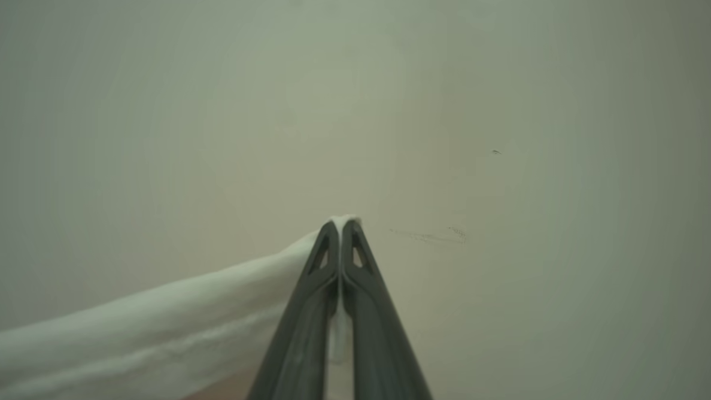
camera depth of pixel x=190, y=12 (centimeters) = 32.0
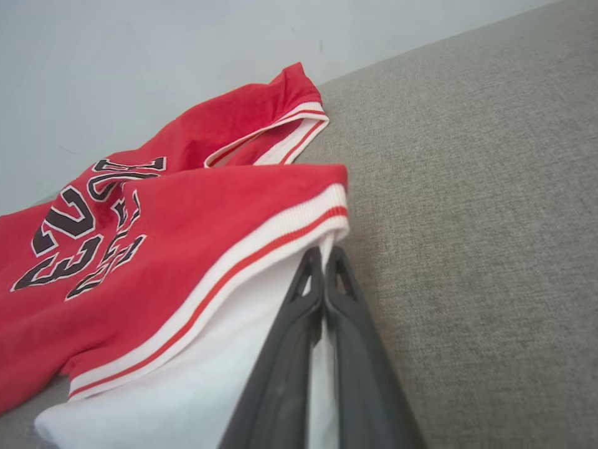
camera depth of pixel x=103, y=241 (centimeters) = 25.7
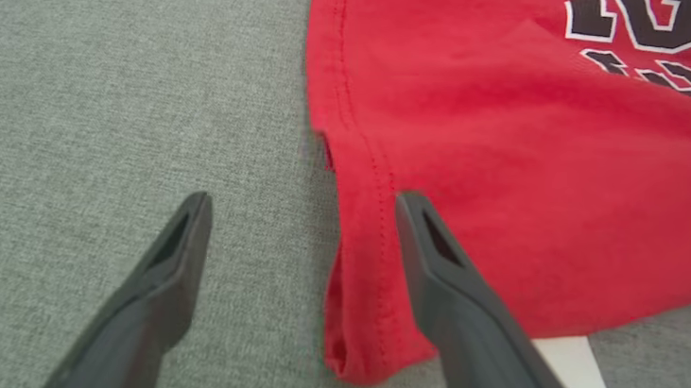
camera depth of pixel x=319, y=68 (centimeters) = 19.7
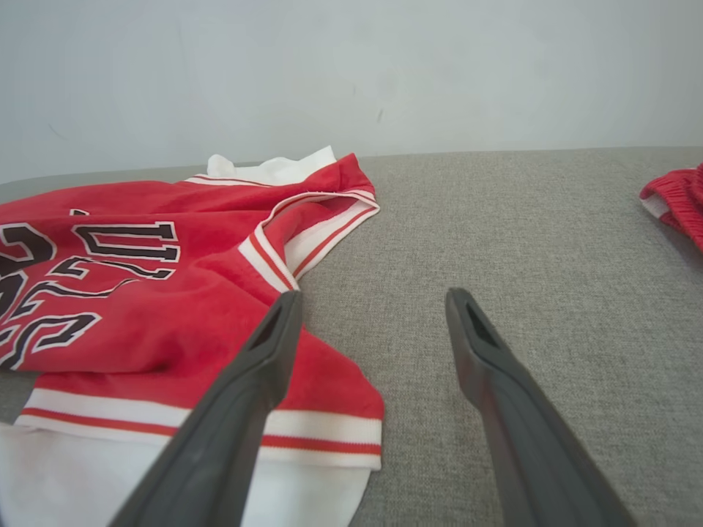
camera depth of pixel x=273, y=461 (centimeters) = 13.2
